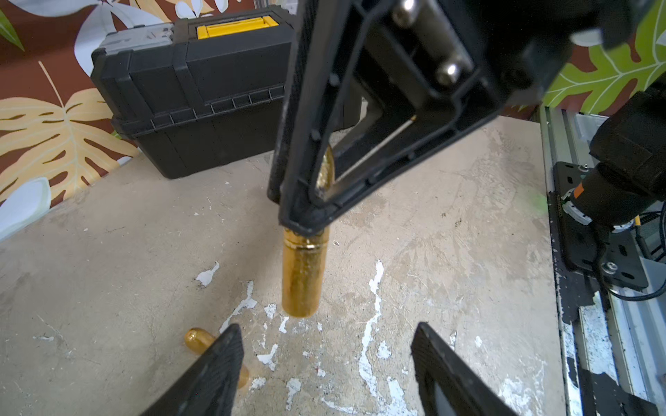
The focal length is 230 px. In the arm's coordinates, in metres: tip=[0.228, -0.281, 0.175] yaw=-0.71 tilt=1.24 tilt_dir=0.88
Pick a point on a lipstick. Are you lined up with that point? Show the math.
Lipstick: at (304, 278)
Going straight down, the gripper lands at: (341, 398)
Error right in the picture ~ -0.011 m
Error up in the picture ~ 0.017 m
Picture right, in the arm's axes = (cos(yaw), sin(yaw)) = (cos(-0.71), sin(-0.71)) = (0.758, -0.652)
Picture up, in the arm's axes = (-sin(yaw), cos(yaw)) = (0.652, 0.758)
Move = error right * picture right + error up * picture up = -0.011 * (0.758, -0.652) + 0.017 * (0.652, 0.758) = (0.003, 0.020) m
Goal = tip + move = (0.228, -0.281) + (0.003, 0.020) = (0.231, -0.261) m
Length of the move = sqrt(0.003**2 + 0.020**2) = 0.02022 m
Lined up (within 0.02 m)? 0.02022 >= 0.02, so no
